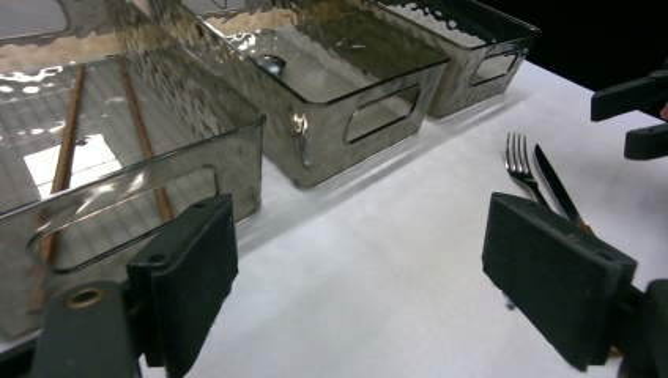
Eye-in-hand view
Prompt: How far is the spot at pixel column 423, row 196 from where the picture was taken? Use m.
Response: 0.276 metres.

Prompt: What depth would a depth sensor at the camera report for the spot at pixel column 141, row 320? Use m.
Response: 0.063 metres.

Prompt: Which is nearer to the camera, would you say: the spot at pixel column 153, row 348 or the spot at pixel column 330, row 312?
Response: The spot at pixel column 153, row 348.

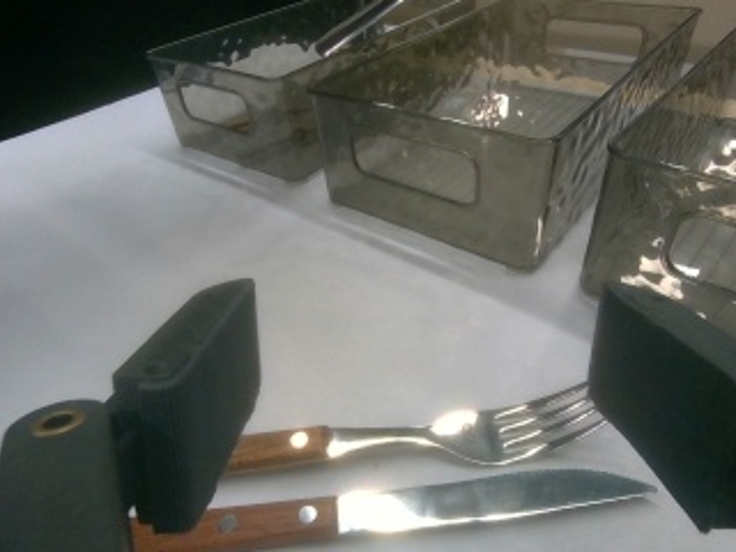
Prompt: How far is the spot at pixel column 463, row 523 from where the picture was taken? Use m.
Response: 0.169 metres.

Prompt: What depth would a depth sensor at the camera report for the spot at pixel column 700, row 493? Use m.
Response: 0.073 metres.

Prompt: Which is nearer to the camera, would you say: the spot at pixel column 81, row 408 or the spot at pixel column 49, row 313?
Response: The spot at pixel column 81, row 408.

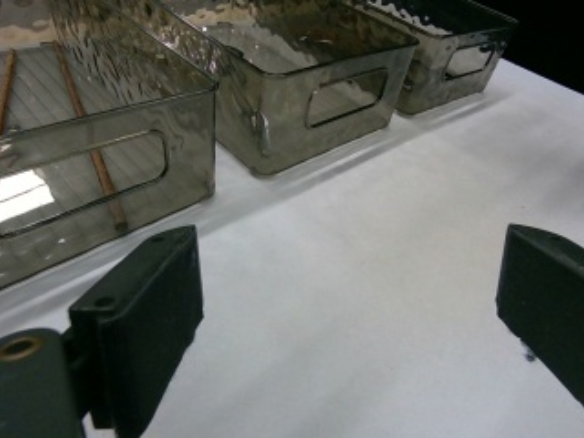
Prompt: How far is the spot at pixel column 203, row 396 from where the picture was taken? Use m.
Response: 0.169 metres.

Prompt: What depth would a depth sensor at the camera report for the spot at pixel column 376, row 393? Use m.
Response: 0.178 metres.

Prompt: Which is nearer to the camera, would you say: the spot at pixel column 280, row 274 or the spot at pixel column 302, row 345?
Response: The spot at pixel column 302, row 345.

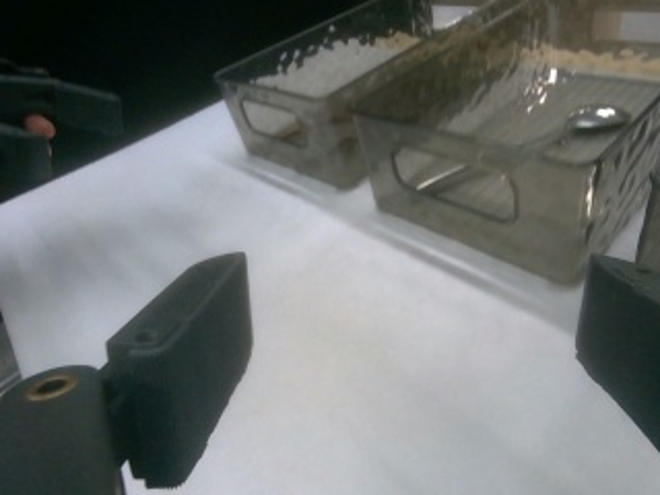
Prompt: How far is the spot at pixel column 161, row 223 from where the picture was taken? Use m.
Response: 0.384 metres.

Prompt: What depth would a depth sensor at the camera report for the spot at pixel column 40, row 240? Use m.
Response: 0.413 metres.

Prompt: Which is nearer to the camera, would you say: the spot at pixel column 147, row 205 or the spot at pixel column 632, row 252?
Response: The spot at pixel column 632, row 252.

